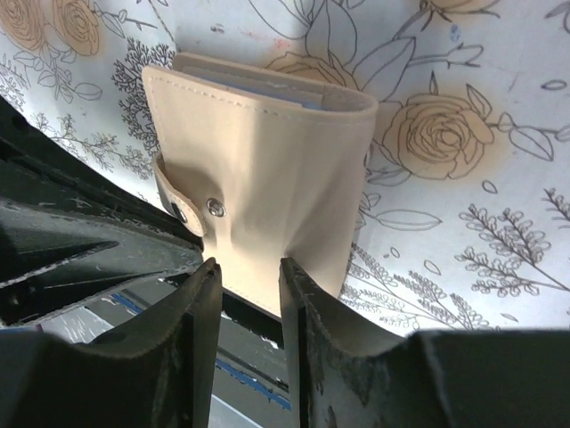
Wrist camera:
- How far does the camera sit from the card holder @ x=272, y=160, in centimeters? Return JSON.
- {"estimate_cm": 12.1}
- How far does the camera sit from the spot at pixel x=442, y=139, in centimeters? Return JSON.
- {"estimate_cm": 11.1}
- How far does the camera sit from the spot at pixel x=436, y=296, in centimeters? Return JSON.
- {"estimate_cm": 14.5}
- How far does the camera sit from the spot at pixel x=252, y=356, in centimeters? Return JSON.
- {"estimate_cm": 24.2}
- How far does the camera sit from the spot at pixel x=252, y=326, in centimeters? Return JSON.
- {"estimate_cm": 22.4}
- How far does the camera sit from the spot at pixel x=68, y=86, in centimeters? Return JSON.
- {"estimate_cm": 17.8}
